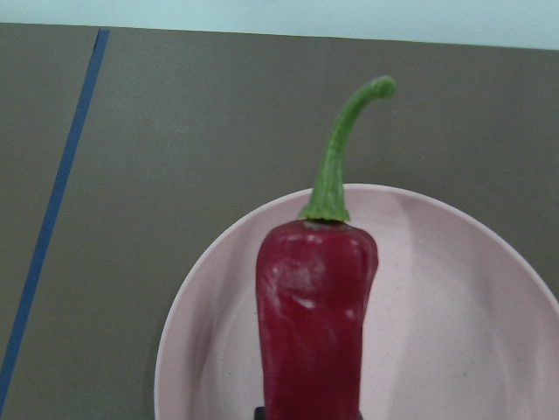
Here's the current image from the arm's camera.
[request] How far back from the lens is the pink plate near (455,297)? (in centimetres) Tell me briefly.
[reply] Somewhere near 20.7 centimeters.
[request] So how far away from us is the point at (207,327) in this picture? (in centimetres) Tell me briefly.
[reply] Roughly 22.9 centimeters from the viewpoint.
[request] Answer this for the image: the point at (438,302) closer to the camera than the dark red chili pepper near (317,316)?
[reply] no
[request] closest to cam between the point at (535,342) and the point at (69,120)? Answer in a sentence.
[reply] That's the point at (535,342).
[request] Estimate the distance between the camera and the point at (464,242). (in centimetres) Answer in a sentence.
[reply] I'd estimate 19.7 centimeters.
